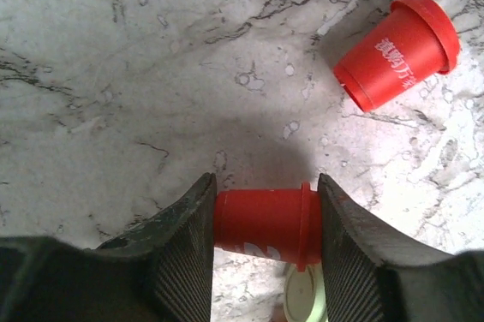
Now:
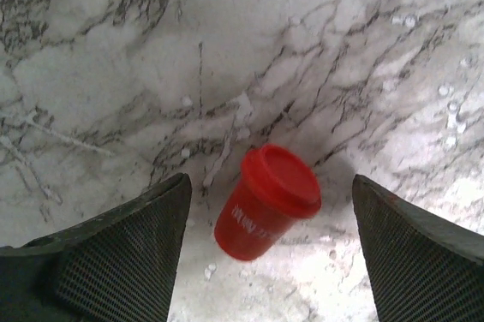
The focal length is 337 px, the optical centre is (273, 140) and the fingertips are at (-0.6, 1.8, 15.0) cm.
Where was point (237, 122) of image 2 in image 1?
out of view
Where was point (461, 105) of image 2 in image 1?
out of view
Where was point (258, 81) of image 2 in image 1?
out of view
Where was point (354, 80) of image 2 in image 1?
out of view
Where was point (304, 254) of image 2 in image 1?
[388, 134]
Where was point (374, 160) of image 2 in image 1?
[476, 59]
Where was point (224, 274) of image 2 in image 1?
[304, 137]
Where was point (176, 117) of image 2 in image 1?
out of view
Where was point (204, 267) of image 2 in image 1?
[284, 124]
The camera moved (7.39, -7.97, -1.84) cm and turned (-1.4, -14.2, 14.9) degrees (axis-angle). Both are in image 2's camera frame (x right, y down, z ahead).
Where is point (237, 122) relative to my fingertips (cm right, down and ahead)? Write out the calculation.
Match in image 1: out of view, so can't triangulate
Estimated depth ≈ 15.0 cm
Right of the camera = (x − centre x) × depth ÷ focal length = (237 − 273) × 15.0 ÷ 337 = -1.6 cm
Down from the camera = (y − centre y) × depth ÷ focal length = (122 − 140) × 15.0 ÷ 337 = -0.8 cm
Offset = (right, down, depth) − fingertips = (-1.6, -0.8, 15.0) − (-0.6, 1.8, 15.0) = (-1.0, -2.6, 0.0) cm
Would the fingertips close on that exact spot? no
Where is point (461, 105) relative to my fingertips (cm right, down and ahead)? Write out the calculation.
Match in image 1: out of view, so can't triangulate
Estimated depth ≈ 14.2 cm
Right of the camera = (x − centre x) × depth ÷ focal length = (461 − 273) × 14.2 ÷ 337 = 7.9 cm
Down from the camera = (y − centre y) × depth ÷ focal length = (105 − 140) × 14.2 ÷ 337 = -1.5 cm
Offset = (right, down, depth) − fingertips = (7.9, -1.5, 14.2) − (-0.6, 1.8, 15.0) = (8.5, -3.3, -0.8) cm
Would the fingertips close on that exact spot? no
